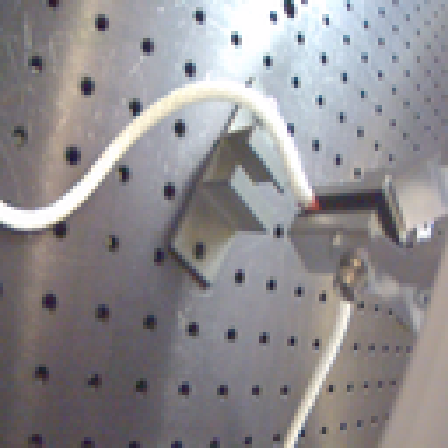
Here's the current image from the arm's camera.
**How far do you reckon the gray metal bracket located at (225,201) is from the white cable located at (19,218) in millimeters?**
94 mm

